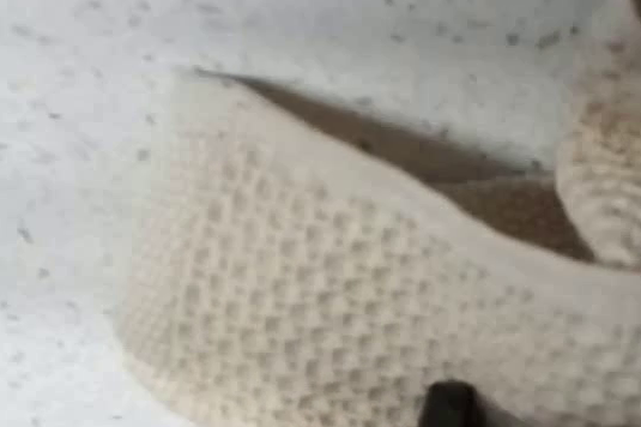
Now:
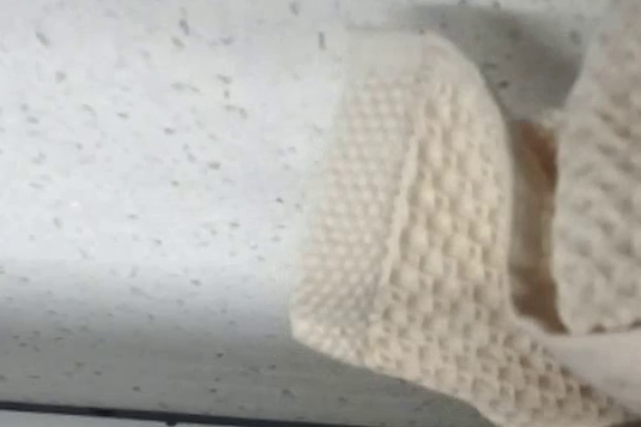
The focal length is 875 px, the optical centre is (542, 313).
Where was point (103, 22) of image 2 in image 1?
[89, 217]
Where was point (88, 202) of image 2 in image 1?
[68, 402]
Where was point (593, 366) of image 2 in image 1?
out of view
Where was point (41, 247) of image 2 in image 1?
out of view
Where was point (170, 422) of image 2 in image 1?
out of view
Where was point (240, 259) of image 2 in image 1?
out of view
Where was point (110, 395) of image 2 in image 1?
out of view
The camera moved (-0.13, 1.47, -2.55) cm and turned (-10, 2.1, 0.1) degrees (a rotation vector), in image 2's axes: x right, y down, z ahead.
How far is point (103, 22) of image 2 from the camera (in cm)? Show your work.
In image 1: (89, 217)
Lens distortion: small
With the camera's turn undone = (89, 217) rotated by (10, -2.1, -0.1) degrees = (30, 55)
Parallax in x = 30 - 103 = -73 px
Pixels from centre = 30 - 542 = -512 px
Depth = (focal length * move right - pixels from centre * move ahead) / parallax = (875 * (-0.13) - (-512) * (-2.55)) / (-73) = (-113.75 - 1305.6) / (-73) = -1419.35 / (-73) = 19.4 cm
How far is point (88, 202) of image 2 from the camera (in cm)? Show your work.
In image 1: (68, 402)
Lens distortion: small
With the camera's turn undone = (68, 402) rotated by (10, -2.1, -0.1) degrees = (27, 250)
Parallax in x = 27 - 88 = -61 px
Pixels from centre = 27 - 542 = -515 px
Depth = (focal length * move right - pixels from centre * move ahead) / parallax = (875 * (-0.13) - (-515) * (-2.55)) / (-61) = (-113.75 - 1313.25) / (-61) = -1427 / (-61) = 23.4 cm
